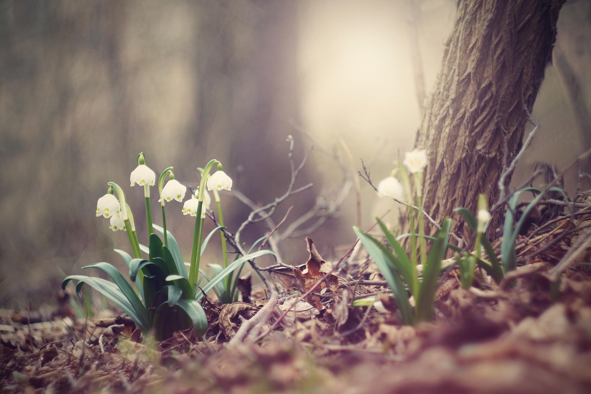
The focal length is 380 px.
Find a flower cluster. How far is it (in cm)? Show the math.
Position in the image: (166, 193)
Opposite edges: (96, 204), (231, 181)
Apparent size = √((231 - 96)² + (204 - 181)²) = 137 px
Actual size ≈ 11.4 cm
Distance from the camera = focal length · actual size / apparent size = 380 · 11.4 / 137 = 31.6 cm
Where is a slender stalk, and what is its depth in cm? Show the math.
Position in the image: (199, 227)
Opposite edges: (193, 289), (210, 160)
Apparent size = √((210 - 193)² + (289 - 160)²) = 130 px
Actual size ≈ 10.9 cm
Distance from the camera = focal length · actual size / apparent size = 380 · 10.9 / 130 = 31.9 cm
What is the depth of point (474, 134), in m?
0.364
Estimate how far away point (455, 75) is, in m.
0.370
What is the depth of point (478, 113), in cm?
36.1
